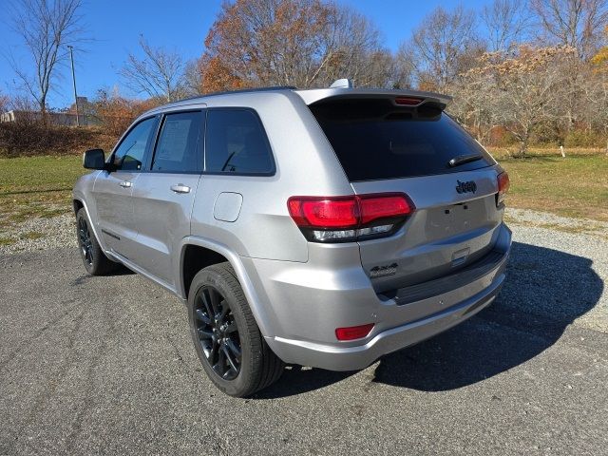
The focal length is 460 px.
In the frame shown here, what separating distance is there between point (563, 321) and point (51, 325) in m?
4.23

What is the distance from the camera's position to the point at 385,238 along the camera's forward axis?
2203mm

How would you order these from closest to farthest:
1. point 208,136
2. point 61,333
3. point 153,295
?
point 208,136 → point 61,333 → point 153,295

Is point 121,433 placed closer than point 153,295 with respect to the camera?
Yes

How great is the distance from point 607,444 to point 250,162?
2347 mm

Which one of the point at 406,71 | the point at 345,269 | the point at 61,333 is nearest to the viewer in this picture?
the point at 345,269

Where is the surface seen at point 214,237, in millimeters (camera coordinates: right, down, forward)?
(-515, 57, 2633)

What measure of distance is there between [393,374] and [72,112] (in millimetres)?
46897

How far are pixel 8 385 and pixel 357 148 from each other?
2.67 meters

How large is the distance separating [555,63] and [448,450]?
2898cm

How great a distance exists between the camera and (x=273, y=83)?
99.5 ft

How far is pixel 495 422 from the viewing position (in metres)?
2.47

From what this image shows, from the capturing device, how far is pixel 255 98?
2.73 meters

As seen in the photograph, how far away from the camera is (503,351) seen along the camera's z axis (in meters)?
3.24

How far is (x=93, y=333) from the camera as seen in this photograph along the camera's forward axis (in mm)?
3682

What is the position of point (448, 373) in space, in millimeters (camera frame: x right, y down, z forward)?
(938, 944, 2969)

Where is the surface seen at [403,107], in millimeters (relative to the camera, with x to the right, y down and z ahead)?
(587, -711, 2713)

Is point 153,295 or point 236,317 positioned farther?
point 153,295

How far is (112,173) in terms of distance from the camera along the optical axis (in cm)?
420

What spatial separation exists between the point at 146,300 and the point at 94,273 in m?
1.12

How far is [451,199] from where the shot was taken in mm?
2477

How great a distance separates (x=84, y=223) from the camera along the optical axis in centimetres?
525

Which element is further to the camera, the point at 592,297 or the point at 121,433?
the point at 592,297
